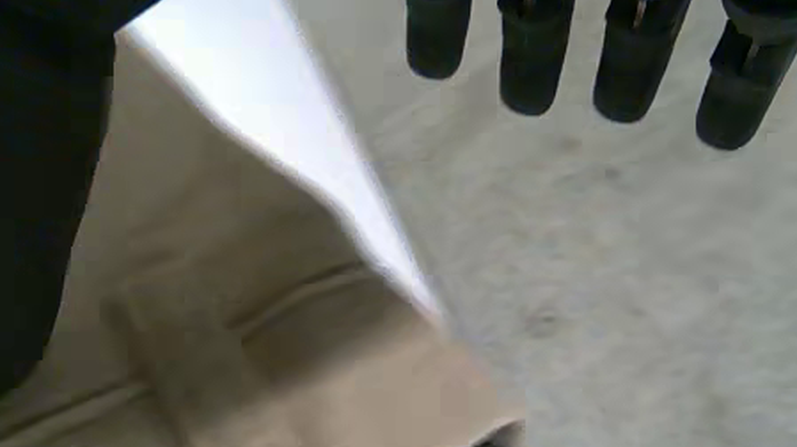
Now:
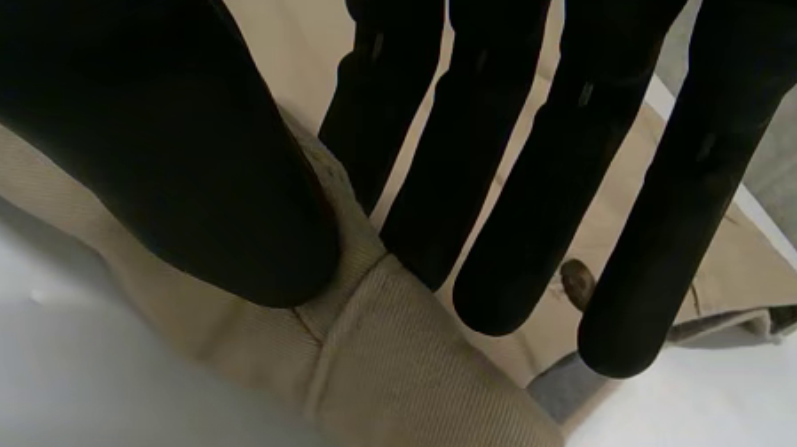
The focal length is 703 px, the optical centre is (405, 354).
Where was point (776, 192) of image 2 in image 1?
[380, 146]
